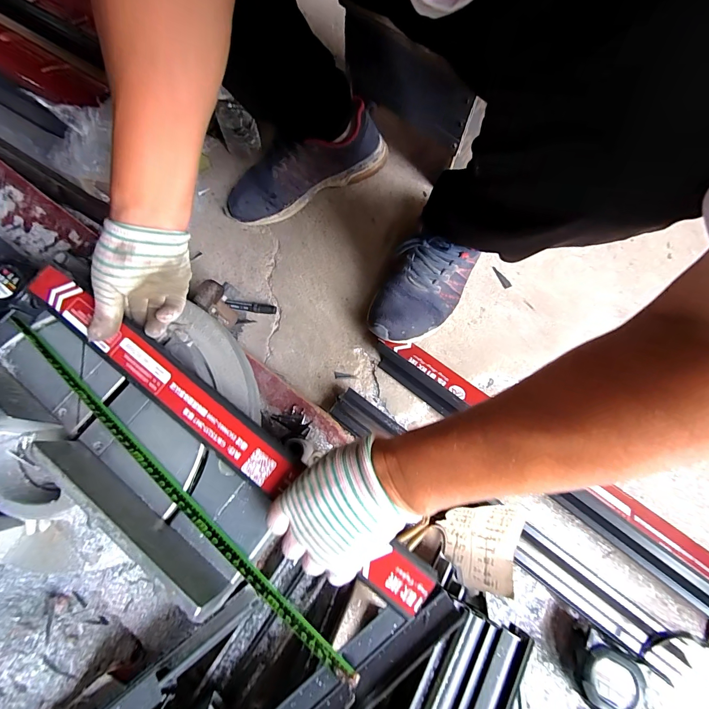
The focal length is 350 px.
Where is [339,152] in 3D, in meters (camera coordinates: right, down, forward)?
(-0.025, -0.321, 0.558)

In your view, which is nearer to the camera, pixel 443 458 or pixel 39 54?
pixel 443 458

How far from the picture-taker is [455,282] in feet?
1.653

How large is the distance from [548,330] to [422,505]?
38.6 centimetres

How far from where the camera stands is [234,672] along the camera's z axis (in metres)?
0.367

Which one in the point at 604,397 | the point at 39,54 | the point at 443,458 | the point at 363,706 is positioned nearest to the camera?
the point at 604,397

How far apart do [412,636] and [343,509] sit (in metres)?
0.158

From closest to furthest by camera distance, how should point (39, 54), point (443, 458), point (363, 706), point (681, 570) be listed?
point (443, 458) < point (363, 706) < point (681, 570) < point (39, 54)

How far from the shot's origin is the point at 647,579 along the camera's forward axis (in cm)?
42.3

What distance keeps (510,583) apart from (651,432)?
31.6 centimetres

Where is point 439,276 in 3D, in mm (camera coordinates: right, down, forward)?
(118, -109, 491)

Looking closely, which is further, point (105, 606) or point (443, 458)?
point (105, 606)

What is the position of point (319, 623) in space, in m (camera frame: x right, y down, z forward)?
(-0.036, 0.278, 0.363)

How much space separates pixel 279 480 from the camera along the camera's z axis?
338 mm

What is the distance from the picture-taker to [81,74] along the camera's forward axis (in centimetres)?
62.7

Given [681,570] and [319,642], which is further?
[681,570]

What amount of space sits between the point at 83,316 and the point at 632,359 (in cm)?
49.1

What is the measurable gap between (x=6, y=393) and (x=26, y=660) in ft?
0.951

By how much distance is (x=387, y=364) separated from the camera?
0.509 meters

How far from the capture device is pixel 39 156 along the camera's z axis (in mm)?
590

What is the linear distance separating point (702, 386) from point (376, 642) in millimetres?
338

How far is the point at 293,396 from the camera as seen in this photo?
469mm

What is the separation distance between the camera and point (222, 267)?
580 millimetres
